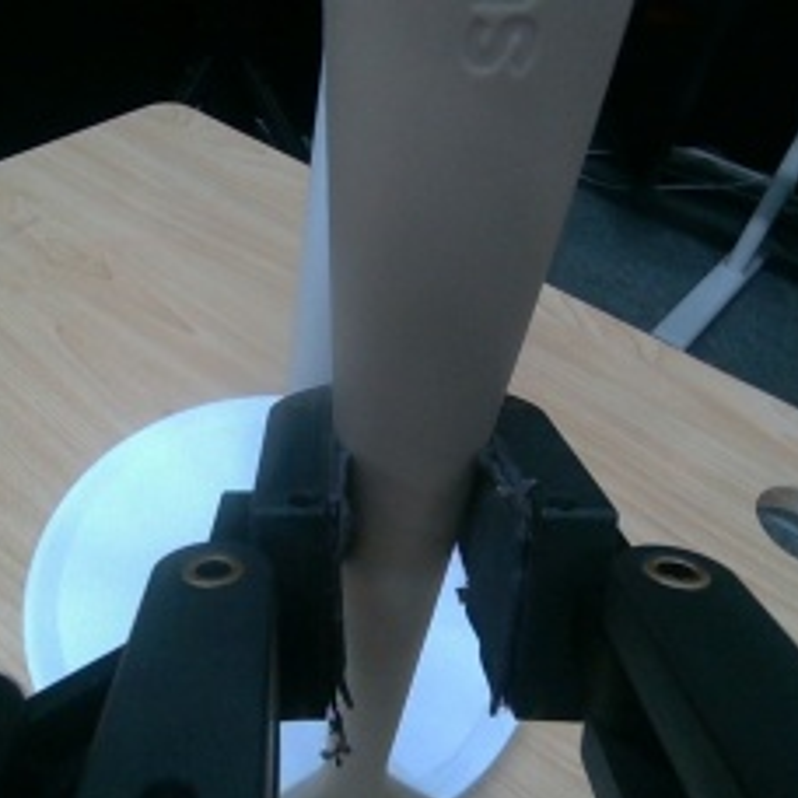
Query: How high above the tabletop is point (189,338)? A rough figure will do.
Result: 0 mm
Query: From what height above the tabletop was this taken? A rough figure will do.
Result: 284 mm
